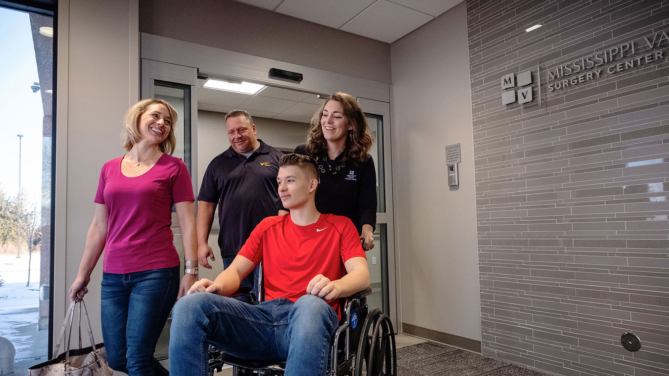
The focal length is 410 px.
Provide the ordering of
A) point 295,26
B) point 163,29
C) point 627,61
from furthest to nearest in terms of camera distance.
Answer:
1. point 295,26
2. point 163,29
3. point 627,61

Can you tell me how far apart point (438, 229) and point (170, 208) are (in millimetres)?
2358

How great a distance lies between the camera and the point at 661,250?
2195 mm

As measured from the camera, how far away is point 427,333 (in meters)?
3.62

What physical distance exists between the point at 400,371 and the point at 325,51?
8.87 ft

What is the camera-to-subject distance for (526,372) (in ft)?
8.94

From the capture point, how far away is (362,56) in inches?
157

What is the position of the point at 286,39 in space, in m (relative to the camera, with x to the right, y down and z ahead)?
(-0.41, -1.27, 3.54)

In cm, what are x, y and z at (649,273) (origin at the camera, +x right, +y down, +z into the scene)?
(170, 46, 223)

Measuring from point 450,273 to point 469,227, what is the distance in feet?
1.46

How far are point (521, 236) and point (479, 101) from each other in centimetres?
108

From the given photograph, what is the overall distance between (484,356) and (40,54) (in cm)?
364

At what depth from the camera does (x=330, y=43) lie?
3.79 m

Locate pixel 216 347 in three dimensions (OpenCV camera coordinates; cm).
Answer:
(-39, 52, 135)

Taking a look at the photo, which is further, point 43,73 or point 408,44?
point 408,44

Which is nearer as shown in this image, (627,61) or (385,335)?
(385,335)

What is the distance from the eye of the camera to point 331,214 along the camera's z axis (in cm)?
175

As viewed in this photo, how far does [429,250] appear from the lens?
143 inches

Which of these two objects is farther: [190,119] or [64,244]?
[190,119]

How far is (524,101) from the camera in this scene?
287cm

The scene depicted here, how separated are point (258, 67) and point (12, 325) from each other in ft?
7.74

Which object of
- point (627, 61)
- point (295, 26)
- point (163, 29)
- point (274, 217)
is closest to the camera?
point (274, 217)

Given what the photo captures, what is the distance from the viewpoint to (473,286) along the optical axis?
3223 mm
